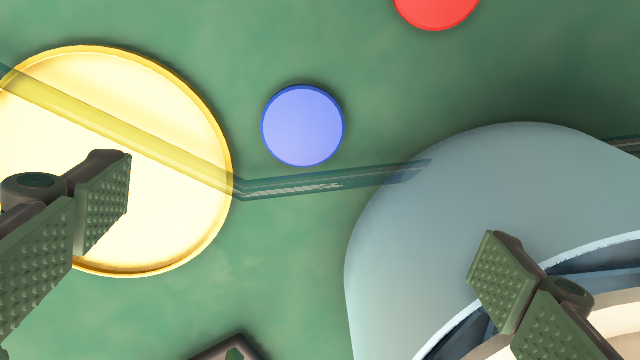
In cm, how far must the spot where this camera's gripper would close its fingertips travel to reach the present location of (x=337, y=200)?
17.1

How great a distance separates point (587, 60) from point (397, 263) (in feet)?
0.664

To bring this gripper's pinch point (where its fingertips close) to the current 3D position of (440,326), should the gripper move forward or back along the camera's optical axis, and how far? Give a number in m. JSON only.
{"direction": "forward", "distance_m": 0.019}

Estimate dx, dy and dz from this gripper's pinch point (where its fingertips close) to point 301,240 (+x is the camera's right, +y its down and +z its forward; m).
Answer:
(-0.011, 0.033, 0.182)

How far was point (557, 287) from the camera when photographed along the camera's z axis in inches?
5.52

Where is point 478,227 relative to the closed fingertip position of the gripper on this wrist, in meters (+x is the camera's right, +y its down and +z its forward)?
(0.083, 0.008, 0.048)

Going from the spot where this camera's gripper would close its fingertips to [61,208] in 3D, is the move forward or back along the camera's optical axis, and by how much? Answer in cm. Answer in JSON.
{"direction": "back", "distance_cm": 5.6}

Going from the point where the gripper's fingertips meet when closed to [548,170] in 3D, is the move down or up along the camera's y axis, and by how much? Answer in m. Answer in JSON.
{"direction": "up", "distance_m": 0.021}

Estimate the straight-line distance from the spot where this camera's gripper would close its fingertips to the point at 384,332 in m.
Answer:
0.095

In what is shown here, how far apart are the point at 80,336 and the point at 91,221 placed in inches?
12.22

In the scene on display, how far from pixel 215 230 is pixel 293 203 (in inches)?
2.50

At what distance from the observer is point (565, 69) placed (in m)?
0.309

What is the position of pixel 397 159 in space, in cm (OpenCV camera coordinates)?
(5.9, -1.5, 33.0)

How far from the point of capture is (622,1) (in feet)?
0.962

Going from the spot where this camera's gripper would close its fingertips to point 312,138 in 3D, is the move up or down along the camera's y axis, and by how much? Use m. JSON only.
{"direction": "up", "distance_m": 0.045}

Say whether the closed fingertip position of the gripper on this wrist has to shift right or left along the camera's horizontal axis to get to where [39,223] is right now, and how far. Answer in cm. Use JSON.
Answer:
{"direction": "left", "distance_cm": 6.5}

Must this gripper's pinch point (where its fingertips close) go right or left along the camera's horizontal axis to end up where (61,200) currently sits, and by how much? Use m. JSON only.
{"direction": "left", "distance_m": 0.067}

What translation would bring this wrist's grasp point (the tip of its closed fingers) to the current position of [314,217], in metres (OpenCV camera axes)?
(-0.001, 0.014, 0.175)

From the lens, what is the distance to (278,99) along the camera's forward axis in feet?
0.986

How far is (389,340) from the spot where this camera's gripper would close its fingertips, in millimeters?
91
